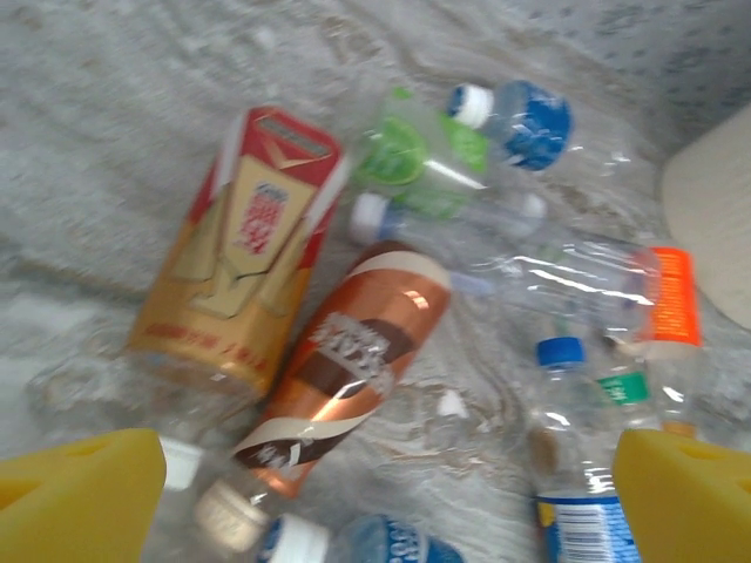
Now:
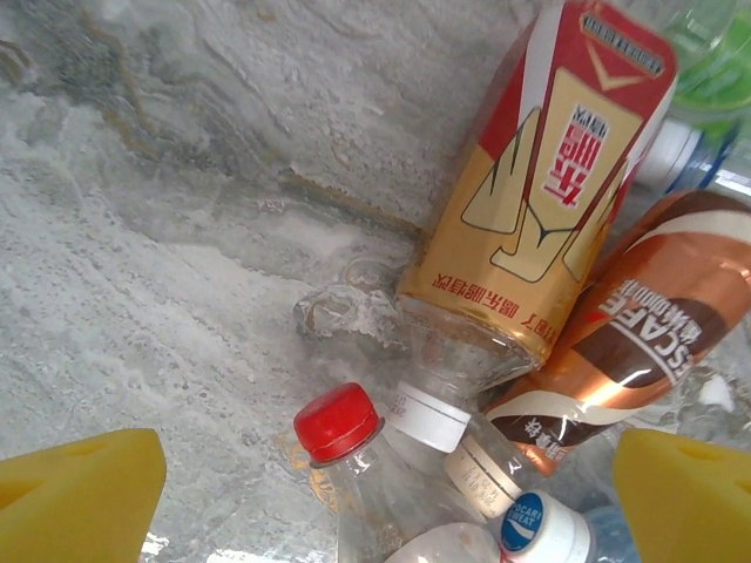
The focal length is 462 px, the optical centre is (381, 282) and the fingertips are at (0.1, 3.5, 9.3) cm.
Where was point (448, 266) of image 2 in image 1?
[156, 315]
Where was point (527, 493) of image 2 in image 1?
[277, 518]
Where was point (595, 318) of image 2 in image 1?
[307, 348]
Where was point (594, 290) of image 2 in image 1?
[308, 327]
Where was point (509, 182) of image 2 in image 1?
[204, 241]
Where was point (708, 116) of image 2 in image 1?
[394, 189]
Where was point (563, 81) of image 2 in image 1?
[248, 164]
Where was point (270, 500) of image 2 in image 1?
out of view
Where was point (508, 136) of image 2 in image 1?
[204, 207]
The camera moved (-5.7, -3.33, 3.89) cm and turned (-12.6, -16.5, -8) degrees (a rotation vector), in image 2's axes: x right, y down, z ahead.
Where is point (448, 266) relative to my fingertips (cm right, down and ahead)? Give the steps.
In image 1: (156, 315)
Lens distortion: small
With the camera's turn undone = (156, 315) rotated by (12.6, 16.5, 8) degrees = (307, 194)
Parallax in x = 307 - 448 = -141 px
Pixels from centre = 307 - 381 = -74 px
Depth = (focal length * move right - pixels from centre * move ahead) / parallax = (462 * (-5.7) - (-74) * 3.89) / (-141) = (-2633.4 - (-287.86)) / (-141) = -2345.54 / (-141) = 16.6 cm
Right of the camera = (x - centre x) * depth / focal length = (448 - 381) * 16.6 / 462 = 2.4 cm
Down from the camera = (y - centre y) * depth / focal length = (266 - 282) * 16.6 / 462 = -0.6 cm
From the fingertips = (right, down, depth) - fingertips = (2.4, -0.6, 16.6) - (0.1, 3.5, 9.3) = (2.3, -4.1, 7.3) cm
Between the fingers? no
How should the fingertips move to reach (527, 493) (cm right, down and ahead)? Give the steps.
In image 1: (277, 518)
Lens distortion: small
With the camera's turn undone = (277, 518) rotated by (12.6, 16.5, 8) degrees = (393, 390)
Parallax in x = 393 - 527 = -134 px
Pixels from centre = 393 - 381 = 12 px
Depth = (focal length * move right - pixels from centre * move ahead) / parallax = (462 * (-5.7) - 12 * 3.89) / (-134) = (-2633.4 - 46.68) / (-134) = -2680.08 / (-134) = 20.0 cm
Right of the camera = (x - centre x) * depth / focal length = (527 - 381) * 20.0 / 462 = 6.3 cm
Down from the camera = (y - centre y) * depth / focal length = (493 - 282) * 20.0 / 462 = 9.1 cm
From the fingertips = (right, down, depth) - fingertips = (6.3, 9.1, 20.0) - (0.1, 3.5, 9.3) = (6.2, 5.6, 10.7) cm
Between the fingers? no
